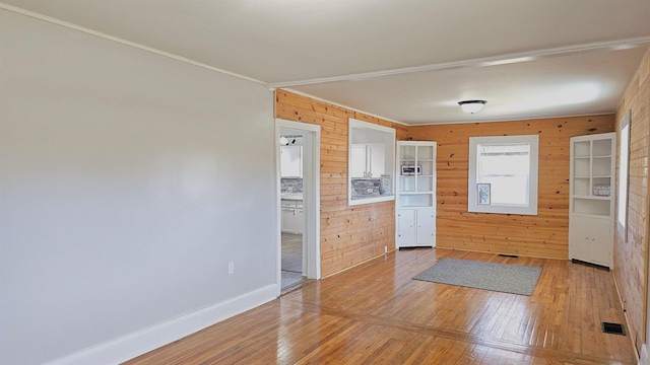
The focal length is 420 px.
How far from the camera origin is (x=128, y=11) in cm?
250

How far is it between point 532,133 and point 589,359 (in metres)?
4.72

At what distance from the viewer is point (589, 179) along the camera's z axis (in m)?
6.49

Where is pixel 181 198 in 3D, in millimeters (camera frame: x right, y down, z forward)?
(-1225, 134, 3600)

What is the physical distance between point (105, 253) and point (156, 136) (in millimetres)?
977

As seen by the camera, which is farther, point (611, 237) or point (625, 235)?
point (611, 237)

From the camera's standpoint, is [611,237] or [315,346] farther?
[611,237]

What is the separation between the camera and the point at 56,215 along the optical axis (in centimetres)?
273

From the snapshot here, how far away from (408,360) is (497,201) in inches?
203

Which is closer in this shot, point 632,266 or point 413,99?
point 632,266

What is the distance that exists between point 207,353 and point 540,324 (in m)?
2.99

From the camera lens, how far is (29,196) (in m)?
2.60

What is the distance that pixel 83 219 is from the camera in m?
2.88

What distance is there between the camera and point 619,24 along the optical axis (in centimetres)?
262

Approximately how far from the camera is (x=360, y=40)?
2.94m

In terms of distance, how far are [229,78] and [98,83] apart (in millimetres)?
1314

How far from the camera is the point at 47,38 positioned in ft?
8.74

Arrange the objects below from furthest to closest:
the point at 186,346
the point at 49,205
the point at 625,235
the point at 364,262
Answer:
the point at 364,262, the point at 625,235, the point at 186,346, the point at 49,205

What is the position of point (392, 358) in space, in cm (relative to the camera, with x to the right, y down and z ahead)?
(52, 134, 322)

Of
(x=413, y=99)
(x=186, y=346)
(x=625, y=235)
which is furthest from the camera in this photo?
(x=413, y=99)

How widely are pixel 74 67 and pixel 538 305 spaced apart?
4763 millimetres

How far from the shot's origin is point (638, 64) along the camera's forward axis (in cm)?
359

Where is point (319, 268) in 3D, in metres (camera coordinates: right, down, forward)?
(-0.07, 1.12, 5.52)
